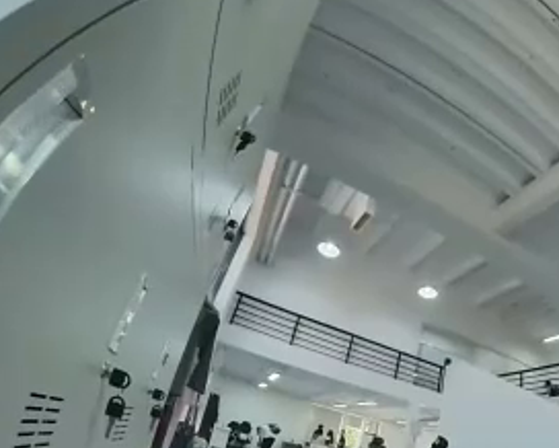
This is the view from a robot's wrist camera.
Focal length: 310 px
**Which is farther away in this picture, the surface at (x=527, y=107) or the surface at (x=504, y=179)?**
The surface at (x=504, y=179).

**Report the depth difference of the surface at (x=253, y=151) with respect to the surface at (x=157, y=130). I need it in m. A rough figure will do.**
About 0.5 metres.

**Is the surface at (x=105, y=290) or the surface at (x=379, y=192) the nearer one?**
The surface at (x=105, y=290).

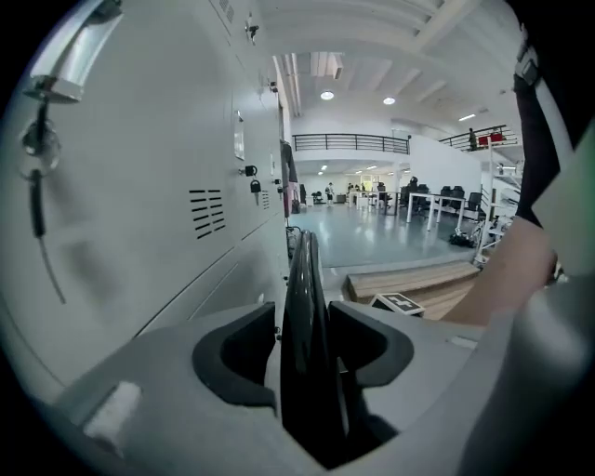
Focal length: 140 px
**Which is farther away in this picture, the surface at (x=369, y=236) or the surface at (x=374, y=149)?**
The surface at (x=374, y=149).

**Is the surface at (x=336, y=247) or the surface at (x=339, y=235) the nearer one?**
The surface at (x=336, y=247).

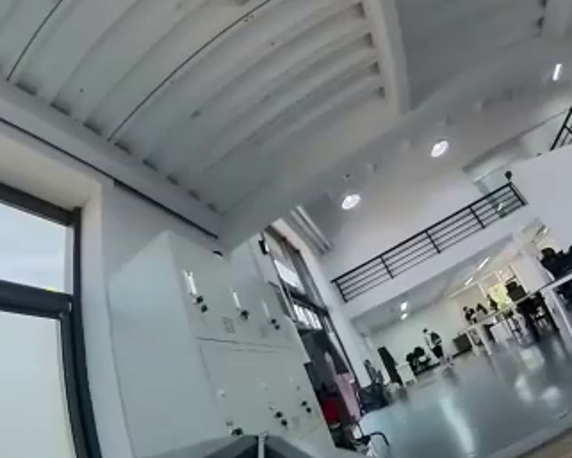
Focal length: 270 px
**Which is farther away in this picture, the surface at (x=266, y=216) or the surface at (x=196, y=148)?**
The surface at (x=266, y=216).

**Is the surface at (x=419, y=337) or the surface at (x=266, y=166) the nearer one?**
The surface at (x=266, y=166).

